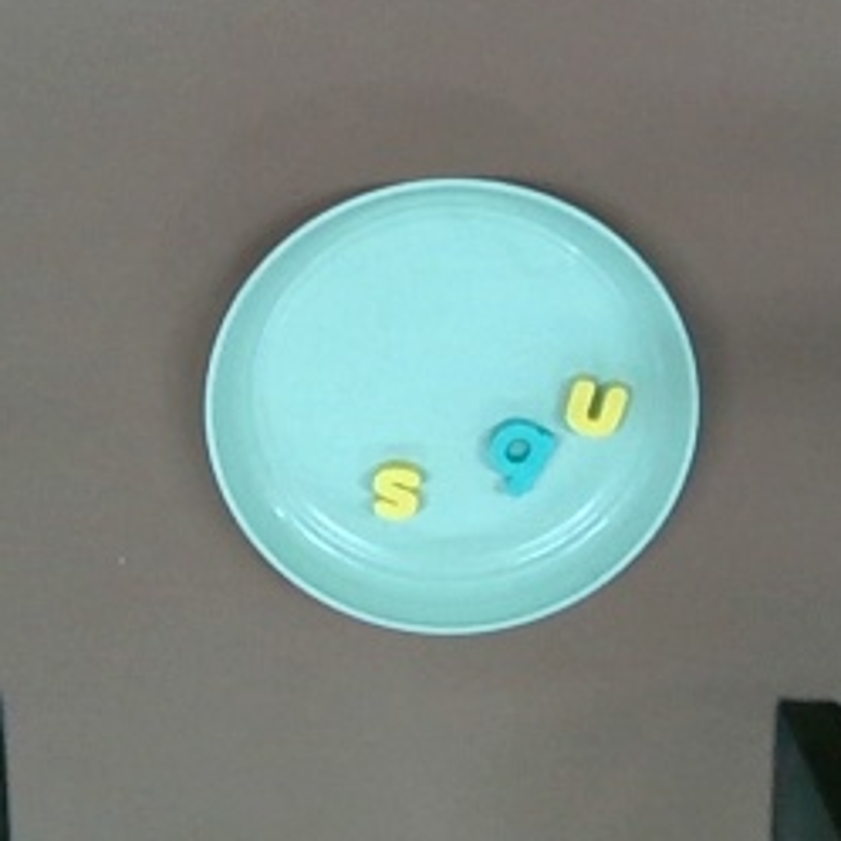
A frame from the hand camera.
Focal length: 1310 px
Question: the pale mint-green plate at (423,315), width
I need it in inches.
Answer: 7.8 inches

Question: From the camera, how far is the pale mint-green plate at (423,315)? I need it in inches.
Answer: 21.0 inches

